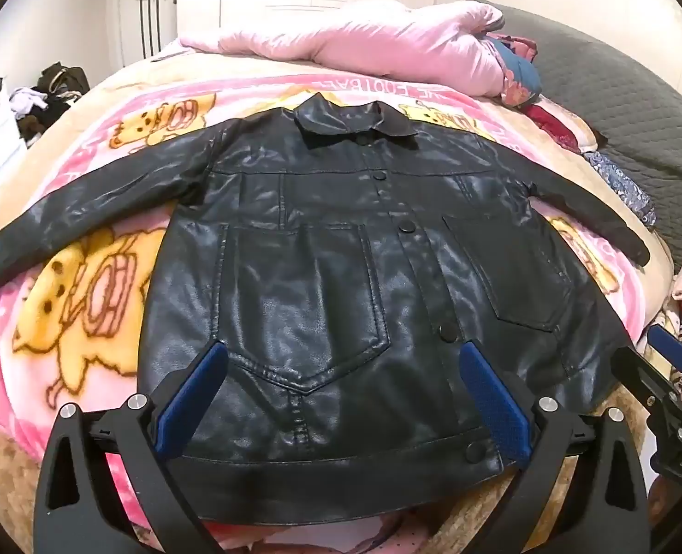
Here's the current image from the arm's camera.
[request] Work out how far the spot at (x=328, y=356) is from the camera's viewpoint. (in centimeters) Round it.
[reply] 19
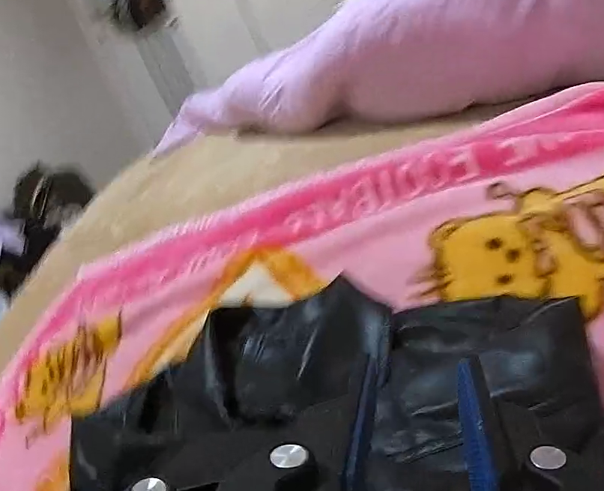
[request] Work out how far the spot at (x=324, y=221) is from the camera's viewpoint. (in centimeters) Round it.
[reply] 54
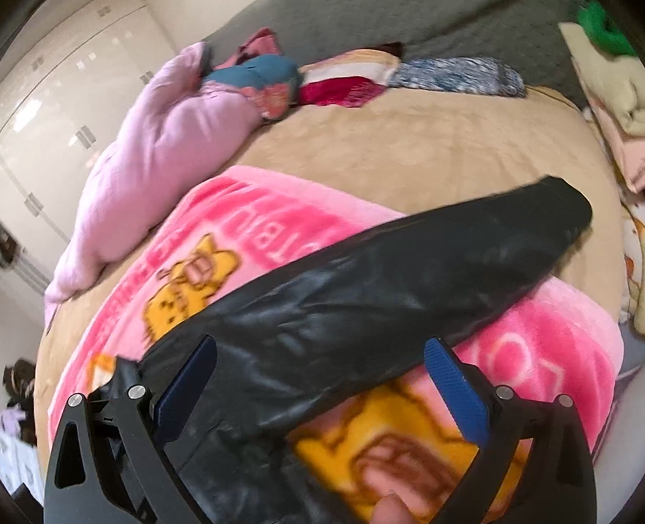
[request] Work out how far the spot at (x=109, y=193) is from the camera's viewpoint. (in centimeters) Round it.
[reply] 47
